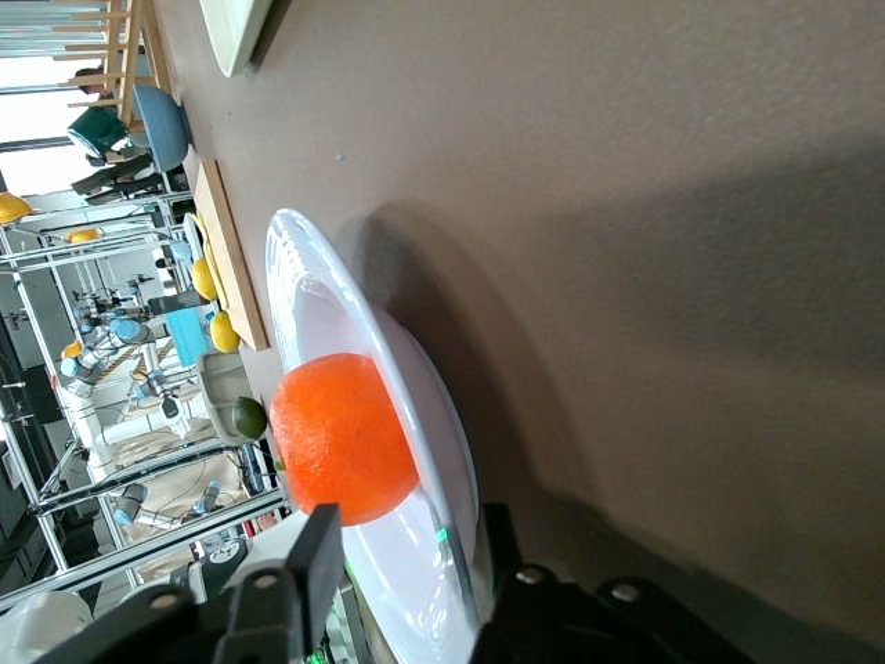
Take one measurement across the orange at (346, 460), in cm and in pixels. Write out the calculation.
Real span ≈ 6.8 cm
Endpoints: (313, 361), (366, 520)
Apparent span = √((366 - 313)² + (520 - 361)²) = 168 px
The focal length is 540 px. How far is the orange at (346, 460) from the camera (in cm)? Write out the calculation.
Depth = focal length × real span / apparent span = 540 × 6.8 / 168 = 21.9 cm
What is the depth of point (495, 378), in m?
0.170
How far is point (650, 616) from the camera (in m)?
0.100
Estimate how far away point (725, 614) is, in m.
0.110
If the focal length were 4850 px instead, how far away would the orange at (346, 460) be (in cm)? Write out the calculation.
Depth = focal length × real span / apparent span = 4850 × 6.8 / 168 = 196.3 cm
